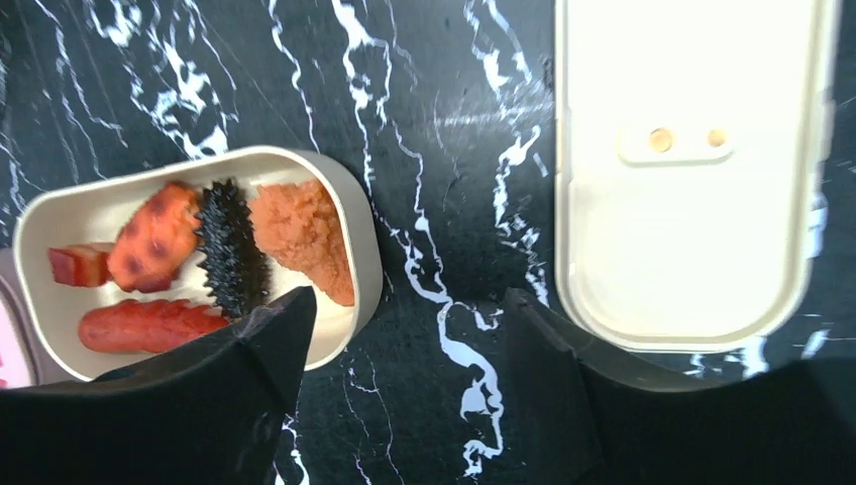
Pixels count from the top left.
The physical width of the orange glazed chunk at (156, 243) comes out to 0.036 m.
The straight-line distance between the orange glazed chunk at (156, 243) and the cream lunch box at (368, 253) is 0.117 m.
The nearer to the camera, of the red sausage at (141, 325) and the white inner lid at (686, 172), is the white inner lid.
